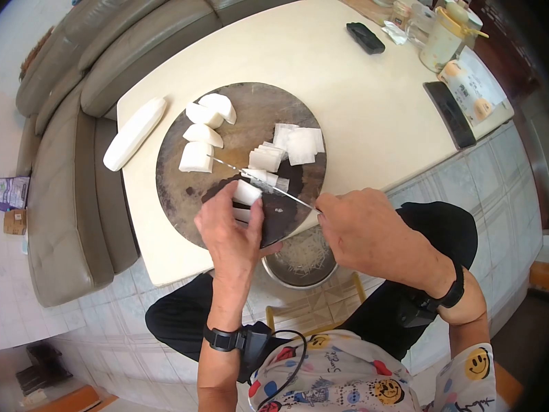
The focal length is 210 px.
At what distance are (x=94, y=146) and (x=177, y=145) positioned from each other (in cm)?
91.1

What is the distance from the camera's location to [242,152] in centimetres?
33.4

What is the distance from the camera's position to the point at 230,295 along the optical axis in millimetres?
258

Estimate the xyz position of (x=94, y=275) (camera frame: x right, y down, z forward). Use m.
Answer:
(-0.675, 0.260, 0.548)

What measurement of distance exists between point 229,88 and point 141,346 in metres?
1.394

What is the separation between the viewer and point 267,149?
313 millimetres

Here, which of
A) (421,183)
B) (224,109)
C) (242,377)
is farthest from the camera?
(421,183)

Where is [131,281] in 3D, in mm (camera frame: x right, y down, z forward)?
(-791, 417, 928)

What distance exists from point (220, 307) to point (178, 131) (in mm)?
323

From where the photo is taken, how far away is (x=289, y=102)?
1.094ft

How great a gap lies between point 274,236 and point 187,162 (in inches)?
7.29

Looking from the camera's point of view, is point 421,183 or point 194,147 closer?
point 194,147

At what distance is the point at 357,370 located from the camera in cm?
24.9

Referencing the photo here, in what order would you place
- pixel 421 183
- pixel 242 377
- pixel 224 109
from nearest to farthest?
pixel 224 109
pixel 242 377
pixel 421 183

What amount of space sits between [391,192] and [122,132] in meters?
0.907

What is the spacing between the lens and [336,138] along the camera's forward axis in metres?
0.353

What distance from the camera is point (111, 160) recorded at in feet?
1.251

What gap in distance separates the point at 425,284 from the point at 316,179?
211 mm

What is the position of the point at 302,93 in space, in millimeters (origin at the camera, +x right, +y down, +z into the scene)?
(59, -223, 374)

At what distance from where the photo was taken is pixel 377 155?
1.117 feet

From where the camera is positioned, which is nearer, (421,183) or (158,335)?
(158,335)

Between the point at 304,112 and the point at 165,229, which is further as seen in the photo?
the point at 165,229

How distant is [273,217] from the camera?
0.314 m
